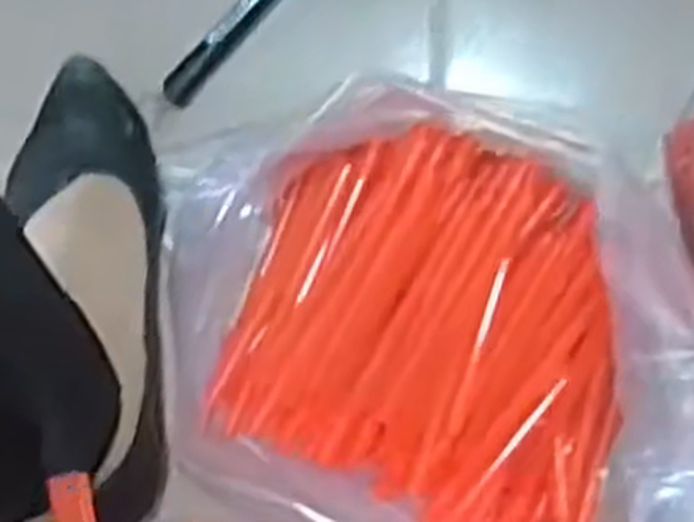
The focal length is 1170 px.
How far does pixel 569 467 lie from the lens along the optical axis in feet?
1.933

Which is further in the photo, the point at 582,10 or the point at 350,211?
the point at 582,10

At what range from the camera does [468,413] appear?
574mm

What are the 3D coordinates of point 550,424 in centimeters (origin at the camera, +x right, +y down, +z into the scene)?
(10.1, 8.1, 57.9)

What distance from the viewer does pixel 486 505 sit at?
0.577 meters

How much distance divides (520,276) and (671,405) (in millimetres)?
95

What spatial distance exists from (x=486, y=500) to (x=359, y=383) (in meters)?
0.085

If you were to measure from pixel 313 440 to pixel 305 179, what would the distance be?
0.134 metres

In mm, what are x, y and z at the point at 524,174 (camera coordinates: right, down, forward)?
(87, -42, 573)

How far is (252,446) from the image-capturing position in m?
0.580

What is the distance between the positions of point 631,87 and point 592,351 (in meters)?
0.161

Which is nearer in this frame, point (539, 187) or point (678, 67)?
point (539, 187)

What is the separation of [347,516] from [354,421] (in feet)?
0.151

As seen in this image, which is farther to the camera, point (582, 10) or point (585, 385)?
point (582, 10)

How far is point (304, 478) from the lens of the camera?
22.71 inches

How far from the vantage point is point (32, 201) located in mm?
603

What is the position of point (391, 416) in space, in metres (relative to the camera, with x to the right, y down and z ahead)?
(0.022, 0.076, 0.574)

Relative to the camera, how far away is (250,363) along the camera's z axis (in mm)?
583

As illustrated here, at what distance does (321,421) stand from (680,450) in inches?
6.79

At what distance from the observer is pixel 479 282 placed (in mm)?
574

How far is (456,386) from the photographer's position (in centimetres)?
57.4
